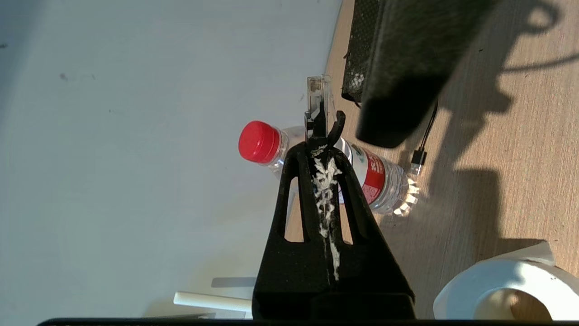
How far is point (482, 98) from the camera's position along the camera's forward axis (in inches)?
12.46

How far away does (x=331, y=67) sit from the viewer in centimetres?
51.4

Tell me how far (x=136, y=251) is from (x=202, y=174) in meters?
0.120

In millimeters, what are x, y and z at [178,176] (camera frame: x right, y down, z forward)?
(-140, 13, 374)

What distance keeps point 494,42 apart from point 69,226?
1.639 feet

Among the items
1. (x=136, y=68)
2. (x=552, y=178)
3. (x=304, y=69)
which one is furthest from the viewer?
(x=304, y=69)

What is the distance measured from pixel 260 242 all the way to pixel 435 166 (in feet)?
0.898

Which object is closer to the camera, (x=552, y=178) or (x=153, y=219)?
(x=552, y=178)

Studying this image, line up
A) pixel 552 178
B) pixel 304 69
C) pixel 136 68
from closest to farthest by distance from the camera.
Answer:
pixel 552 178 → pixel 136 68 → pixel 304 69

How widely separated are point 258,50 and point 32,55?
0.260 metres

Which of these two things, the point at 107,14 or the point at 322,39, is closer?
the point at 107,14

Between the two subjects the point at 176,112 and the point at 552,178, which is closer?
the point at 552,178

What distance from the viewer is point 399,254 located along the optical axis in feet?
1.143

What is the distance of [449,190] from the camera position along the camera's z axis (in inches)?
12.66

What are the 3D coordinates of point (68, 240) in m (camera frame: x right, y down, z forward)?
(-0.232, 0.078, 0.308)

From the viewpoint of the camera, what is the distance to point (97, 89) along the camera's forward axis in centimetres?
31.3

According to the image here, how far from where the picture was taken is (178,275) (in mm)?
384

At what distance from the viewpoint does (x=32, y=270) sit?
0.292 m

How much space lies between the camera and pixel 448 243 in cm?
31.0

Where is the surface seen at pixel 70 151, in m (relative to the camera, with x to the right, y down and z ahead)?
(-0.227, -0.015, 0.303)

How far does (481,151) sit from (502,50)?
11.2 centimetres

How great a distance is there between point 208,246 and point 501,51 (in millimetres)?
424

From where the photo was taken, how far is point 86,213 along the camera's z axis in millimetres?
316
